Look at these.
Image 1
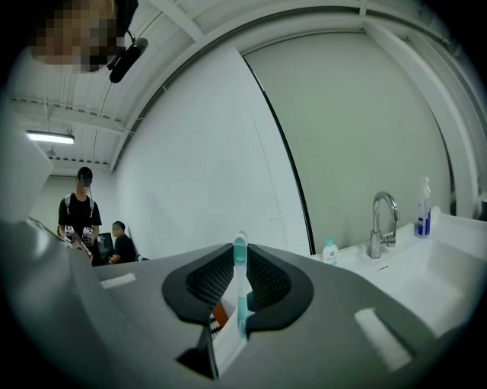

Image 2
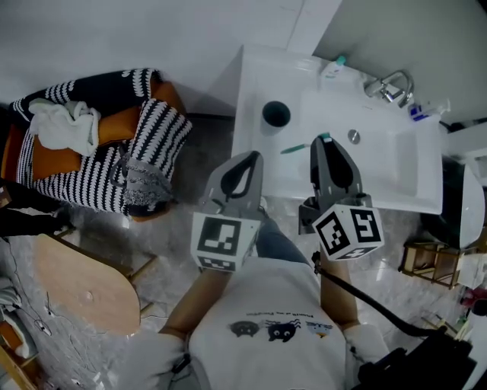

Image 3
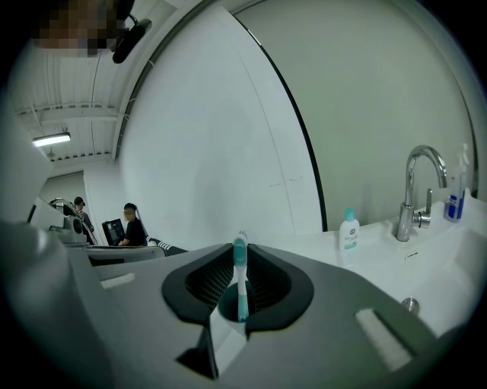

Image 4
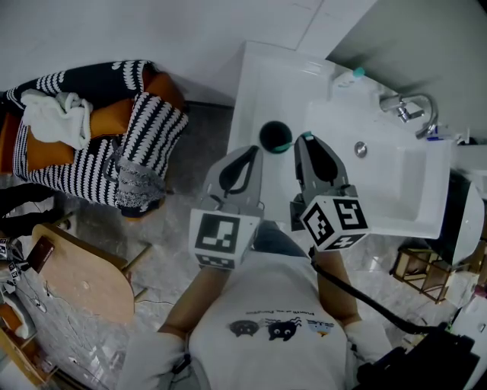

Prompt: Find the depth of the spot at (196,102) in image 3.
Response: 48.1 cm

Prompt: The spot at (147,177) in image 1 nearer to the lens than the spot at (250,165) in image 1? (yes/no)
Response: no

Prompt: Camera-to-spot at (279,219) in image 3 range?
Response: 40.2 cm

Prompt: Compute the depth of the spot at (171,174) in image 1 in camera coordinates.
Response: 82.8 cm

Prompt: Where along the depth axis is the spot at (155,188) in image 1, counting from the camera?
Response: 95.1 cm

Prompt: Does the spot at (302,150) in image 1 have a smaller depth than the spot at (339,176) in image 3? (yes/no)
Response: no

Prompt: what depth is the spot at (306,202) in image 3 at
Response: 34.6 cm

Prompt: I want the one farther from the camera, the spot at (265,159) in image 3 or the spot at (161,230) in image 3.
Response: the spot at (161,230) in image 3

